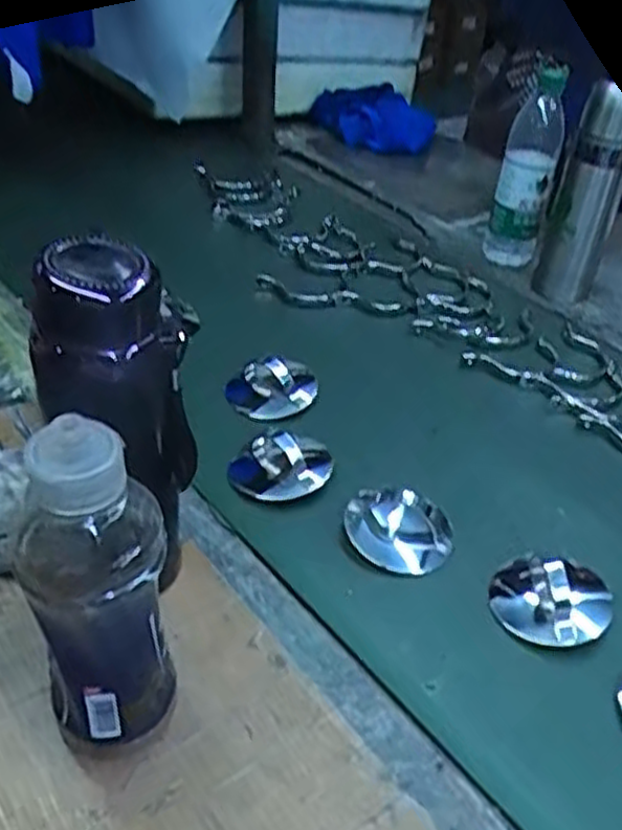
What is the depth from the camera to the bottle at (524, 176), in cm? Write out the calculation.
Edge pixels: (555, 62), (502, 266)
True size across the view ≈ 26.0 cm
Size in the image = sqrt((555 - 502)^2 + (266 - 62)^2) = 211 px
Focal length ≈ 790 px
Depth = focal length * true size / size in the image = 790 * 26.0 / 211 = 97.3 cm
